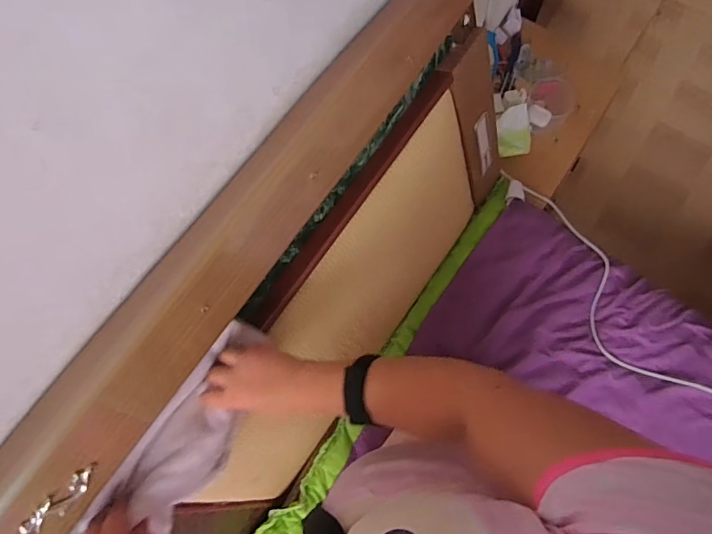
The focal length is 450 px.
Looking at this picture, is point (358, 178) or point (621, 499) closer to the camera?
point (621, 499)

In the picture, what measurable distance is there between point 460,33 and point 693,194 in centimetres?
141.1

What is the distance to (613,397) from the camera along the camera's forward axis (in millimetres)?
895

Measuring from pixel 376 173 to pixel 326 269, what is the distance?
0.523 ft

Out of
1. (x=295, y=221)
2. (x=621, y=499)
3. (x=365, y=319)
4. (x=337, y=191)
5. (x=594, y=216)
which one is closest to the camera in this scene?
(x=621, y=499)

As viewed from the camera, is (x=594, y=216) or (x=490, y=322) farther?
(x=594, y=216)

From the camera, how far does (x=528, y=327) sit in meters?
0.951

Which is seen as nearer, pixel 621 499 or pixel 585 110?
pixel 621 499

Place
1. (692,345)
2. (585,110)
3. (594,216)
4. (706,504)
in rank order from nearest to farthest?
(706,504) < (692,345) < (585,110) < (594,216)

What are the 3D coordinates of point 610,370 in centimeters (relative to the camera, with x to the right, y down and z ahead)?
(52.9, 21.5, 90.6)

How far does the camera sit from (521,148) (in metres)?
1.054

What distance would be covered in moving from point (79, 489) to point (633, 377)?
3.134 ft

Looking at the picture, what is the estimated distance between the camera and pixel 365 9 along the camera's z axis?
574 mm

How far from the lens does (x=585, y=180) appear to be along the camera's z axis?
5.077ft

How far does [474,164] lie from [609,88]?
51.3 cm

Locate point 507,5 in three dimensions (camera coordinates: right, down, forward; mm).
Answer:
(397, -688, 1158)

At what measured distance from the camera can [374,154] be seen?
2.197 feet

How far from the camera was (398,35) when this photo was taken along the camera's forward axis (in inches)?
21.83

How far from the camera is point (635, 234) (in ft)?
4.874

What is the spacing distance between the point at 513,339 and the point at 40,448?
2.683 ft

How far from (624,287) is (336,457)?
710mm

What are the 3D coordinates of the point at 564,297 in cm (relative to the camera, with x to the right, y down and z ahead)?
(45.4, 6.7, 95.4)

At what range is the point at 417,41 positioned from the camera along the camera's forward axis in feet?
1.908
